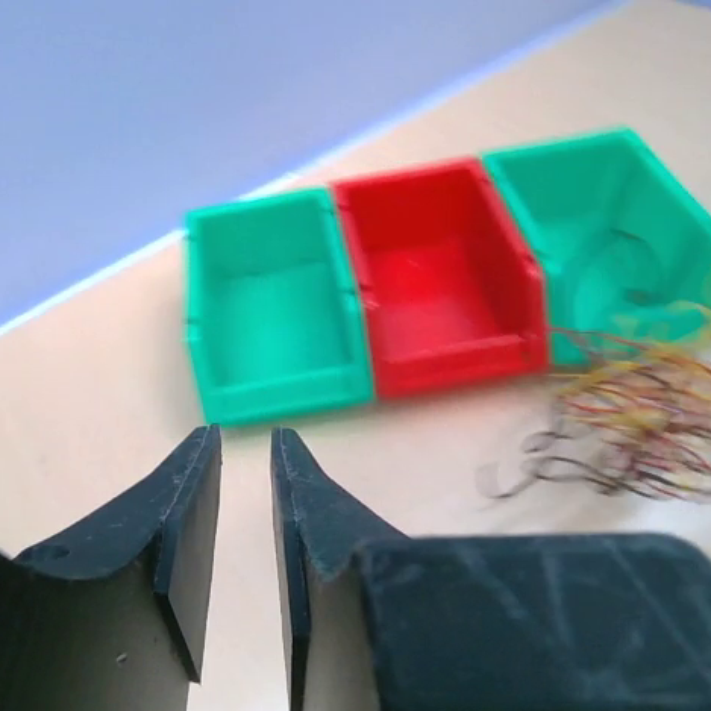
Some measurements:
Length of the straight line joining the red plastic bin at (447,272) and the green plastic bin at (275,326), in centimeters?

The real-world distance between the red plastic bin at (447,272) and the green plastic bin at (275,326) is approximately 15.4 cm.

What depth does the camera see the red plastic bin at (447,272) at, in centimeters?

The red plastic bin at (447,272) has a depth from the camera of 50.3 cm.

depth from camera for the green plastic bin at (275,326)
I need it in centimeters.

Looking through the camera, the green plastic bin at (275,326) is about 49.8 cm away.

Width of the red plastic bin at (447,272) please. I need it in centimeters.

The real width of the red plastic bin at (447,272) is roughly 11.9 cm.

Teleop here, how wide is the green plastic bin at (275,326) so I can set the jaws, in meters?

The true width of the green plastic bin at (275,326) is 0.120 m.

